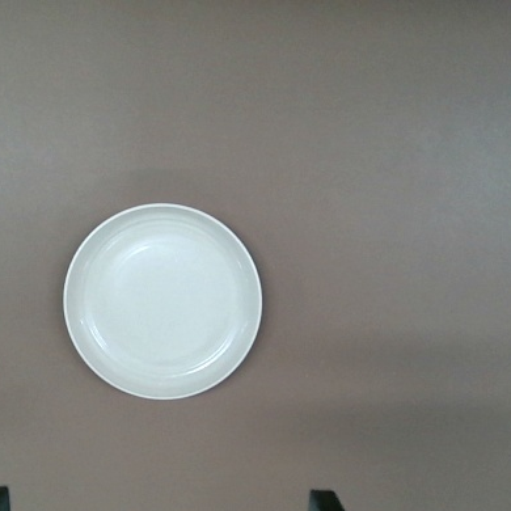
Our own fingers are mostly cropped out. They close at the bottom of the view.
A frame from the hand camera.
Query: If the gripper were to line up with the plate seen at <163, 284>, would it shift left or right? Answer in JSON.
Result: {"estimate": "left"}
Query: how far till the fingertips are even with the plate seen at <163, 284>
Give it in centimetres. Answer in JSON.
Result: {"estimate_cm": 36.9}
